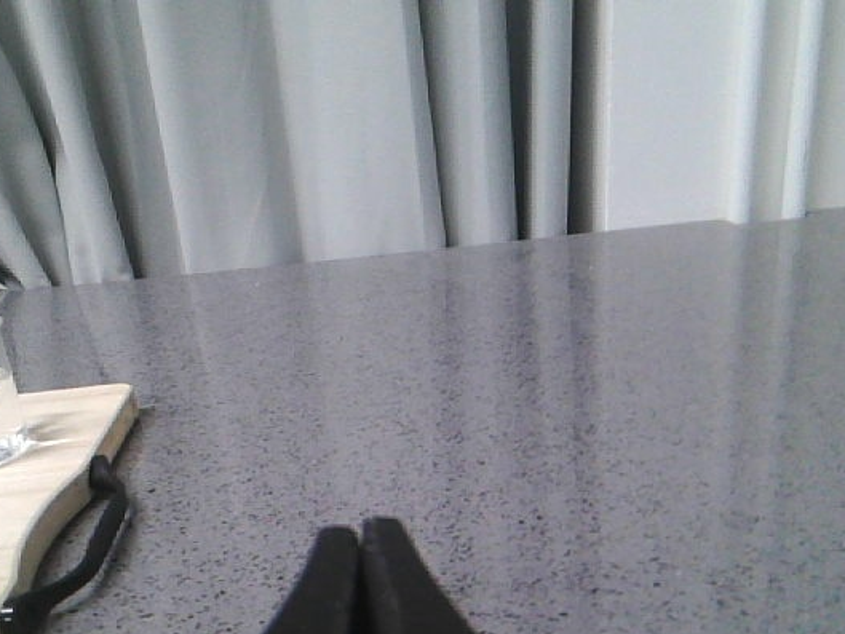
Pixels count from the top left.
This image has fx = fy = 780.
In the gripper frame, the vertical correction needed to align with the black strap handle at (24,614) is 9.6 centimeters down.
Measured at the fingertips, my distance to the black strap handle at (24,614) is 18.7 centimeters.
